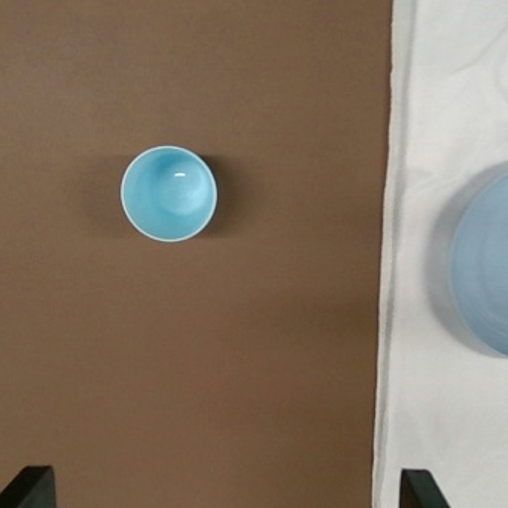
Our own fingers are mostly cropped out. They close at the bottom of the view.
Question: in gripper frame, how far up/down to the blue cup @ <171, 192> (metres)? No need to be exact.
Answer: You'd move 0.11 m up.

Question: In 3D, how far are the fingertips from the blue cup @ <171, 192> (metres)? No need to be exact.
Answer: I estimate 0.41 m.

